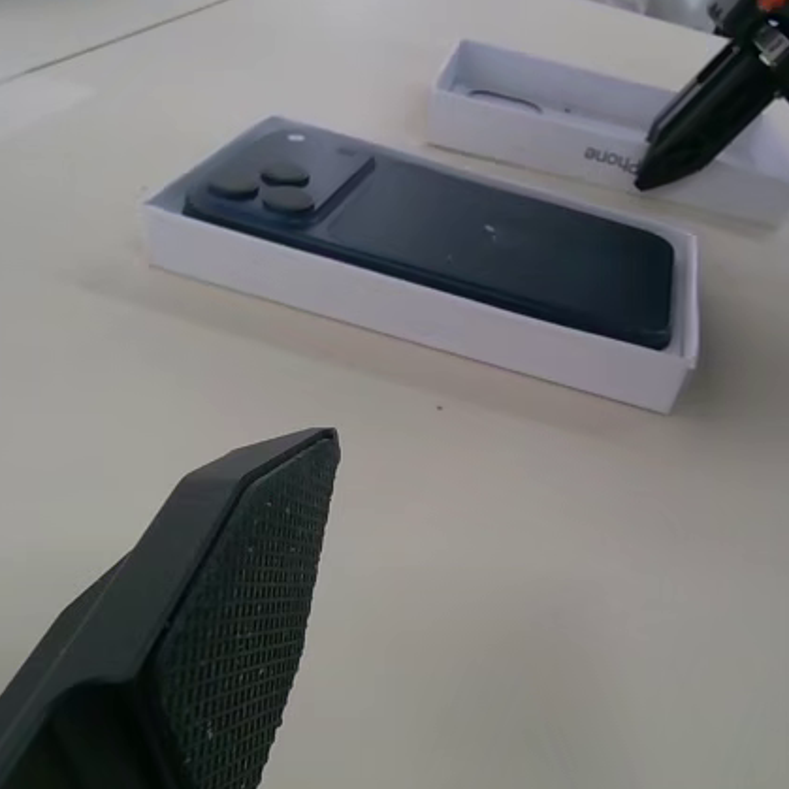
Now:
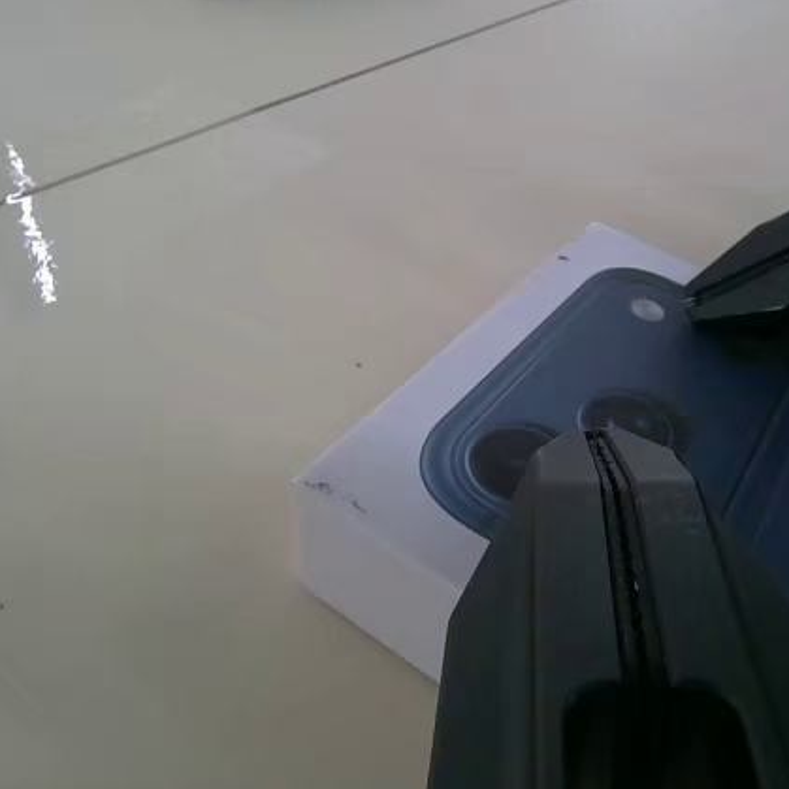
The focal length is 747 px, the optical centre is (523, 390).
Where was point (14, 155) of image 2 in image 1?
out of view
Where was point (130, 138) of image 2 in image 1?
out of view
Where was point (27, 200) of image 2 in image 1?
out of view
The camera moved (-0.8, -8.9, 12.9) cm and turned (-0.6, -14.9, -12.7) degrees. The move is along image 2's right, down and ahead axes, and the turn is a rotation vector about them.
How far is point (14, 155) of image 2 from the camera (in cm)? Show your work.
Match in image 1: out of view, so can't triangulate
Depth by eye: about 18.8 cm
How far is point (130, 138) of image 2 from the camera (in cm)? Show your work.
Match in image 1: out of view, so can't triangulate
Depth by eye: about 20.4 cm
